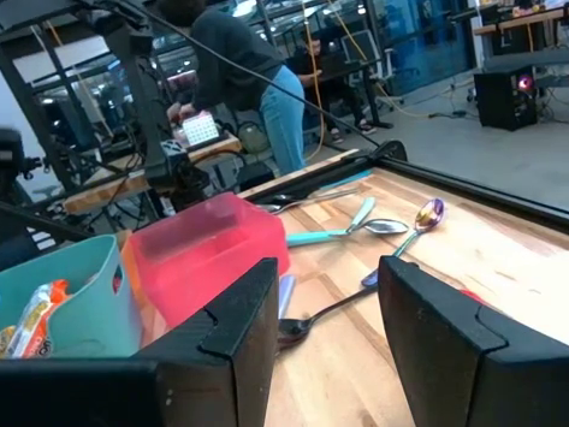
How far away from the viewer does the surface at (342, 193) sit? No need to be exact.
71 centimeters.
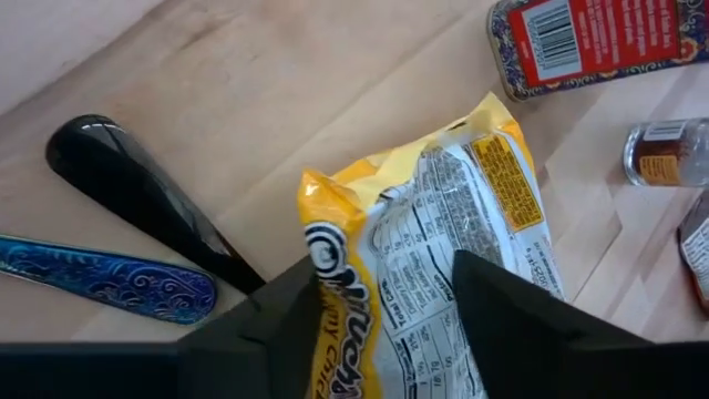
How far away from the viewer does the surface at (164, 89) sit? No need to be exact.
10 centimeters.
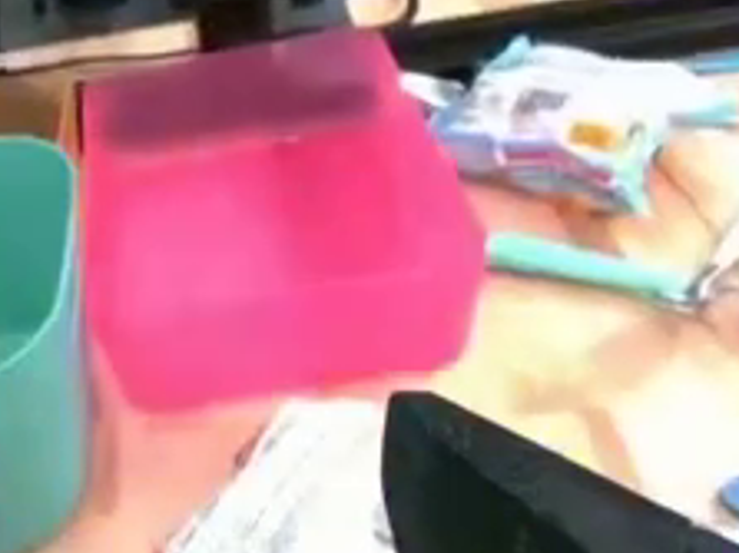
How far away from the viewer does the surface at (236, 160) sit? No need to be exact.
70 centimeters.
